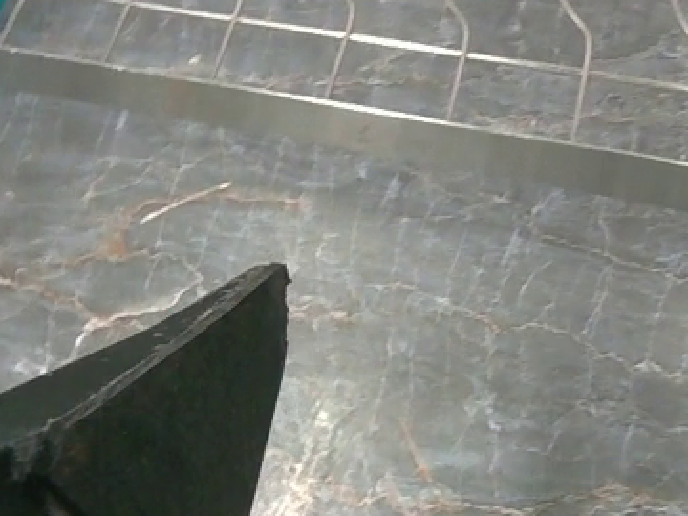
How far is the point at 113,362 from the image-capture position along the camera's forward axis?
0.349ft

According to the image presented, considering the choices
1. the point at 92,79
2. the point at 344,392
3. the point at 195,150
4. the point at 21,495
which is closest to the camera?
the point at 21,495

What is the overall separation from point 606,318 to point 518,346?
3.0 cm

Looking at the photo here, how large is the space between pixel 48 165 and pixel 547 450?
0.209 m

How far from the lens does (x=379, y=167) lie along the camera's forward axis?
0.296 metres

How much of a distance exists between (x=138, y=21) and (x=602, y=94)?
0.610 feet

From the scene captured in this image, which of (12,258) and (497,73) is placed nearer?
(497,73)

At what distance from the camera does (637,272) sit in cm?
26.0

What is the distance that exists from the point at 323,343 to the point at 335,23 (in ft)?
0.409

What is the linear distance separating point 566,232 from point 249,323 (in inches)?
6.48

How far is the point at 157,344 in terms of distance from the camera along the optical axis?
111mm

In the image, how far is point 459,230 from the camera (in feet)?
0.920

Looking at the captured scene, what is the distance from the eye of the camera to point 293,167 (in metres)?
0.305

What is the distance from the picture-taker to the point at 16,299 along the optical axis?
1.034ft

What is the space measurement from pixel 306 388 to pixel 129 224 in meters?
0.091

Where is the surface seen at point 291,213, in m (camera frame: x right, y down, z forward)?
(-0.017, -0.016, 0.299)

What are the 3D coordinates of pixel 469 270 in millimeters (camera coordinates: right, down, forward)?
(42, 4, 275)

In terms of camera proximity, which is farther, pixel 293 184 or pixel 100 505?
pixel 293 184

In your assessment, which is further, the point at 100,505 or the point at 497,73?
the point at 497,73

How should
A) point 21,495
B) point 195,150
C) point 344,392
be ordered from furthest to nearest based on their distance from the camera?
1. point 195,150
2. point 344,392
3. point 21,495

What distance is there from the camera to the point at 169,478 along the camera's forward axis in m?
0.105

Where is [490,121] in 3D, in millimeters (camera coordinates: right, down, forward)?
(53, -49, 290)

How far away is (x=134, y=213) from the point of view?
0.315 metres
